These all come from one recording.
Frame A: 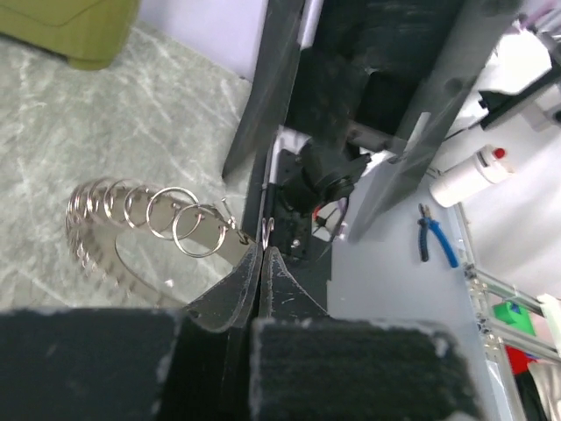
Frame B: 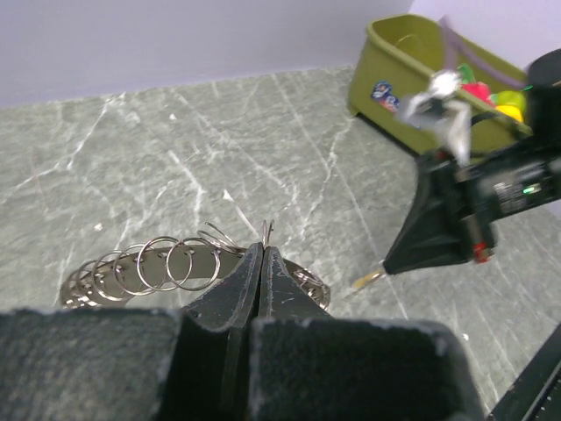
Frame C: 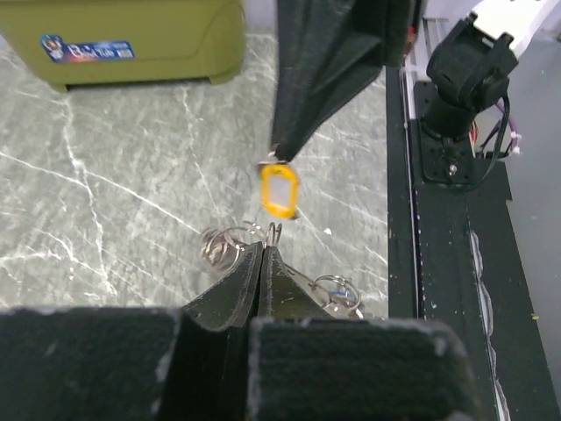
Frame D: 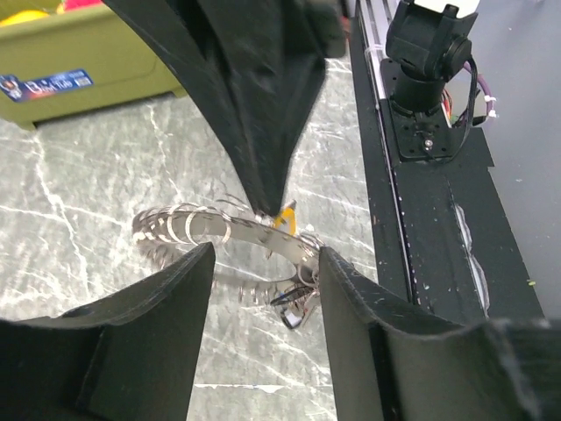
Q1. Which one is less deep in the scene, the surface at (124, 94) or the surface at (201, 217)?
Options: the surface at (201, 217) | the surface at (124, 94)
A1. the surface at (201, 217)

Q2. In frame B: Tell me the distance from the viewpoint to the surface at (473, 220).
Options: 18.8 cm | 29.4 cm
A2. 29.4 cm

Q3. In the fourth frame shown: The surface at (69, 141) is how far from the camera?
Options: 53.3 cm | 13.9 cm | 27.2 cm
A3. 53.3 cm

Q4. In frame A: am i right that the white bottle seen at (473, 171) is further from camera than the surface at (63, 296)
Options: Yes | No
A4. Yes

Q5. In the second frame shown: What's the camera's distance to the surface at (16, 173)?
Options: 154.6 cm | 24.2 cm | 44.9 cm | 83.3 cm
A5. 44.9 cm

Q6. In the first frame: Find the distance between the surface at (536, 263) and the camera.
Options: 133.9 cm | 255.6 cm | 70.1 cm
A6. 133.9 cm

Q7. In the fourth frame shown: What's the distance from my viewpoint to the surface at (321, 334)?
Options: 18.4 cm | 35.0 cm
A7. 35.0 cm

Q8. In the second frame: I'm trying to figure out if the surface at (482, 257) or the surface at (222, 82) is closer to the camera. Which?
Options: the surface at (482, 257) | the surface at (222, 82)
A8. the surface at (482, 257)

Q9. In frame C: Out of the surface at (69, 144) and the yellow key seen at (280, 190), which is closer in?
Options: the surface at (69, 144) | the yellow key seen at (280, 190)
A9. the yellow key seen at (280, 190)

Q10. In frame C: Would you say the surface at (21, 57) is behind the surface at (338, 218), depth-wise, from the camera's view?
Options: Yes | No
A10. Yes

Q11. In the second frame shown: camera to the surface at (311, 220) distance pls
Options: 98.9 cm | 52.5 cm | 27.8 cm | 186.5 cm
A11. 52.5 cm

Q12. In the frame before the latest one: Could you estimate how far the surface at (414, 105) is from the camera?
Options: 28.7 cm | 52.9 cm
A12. 52.9 cm

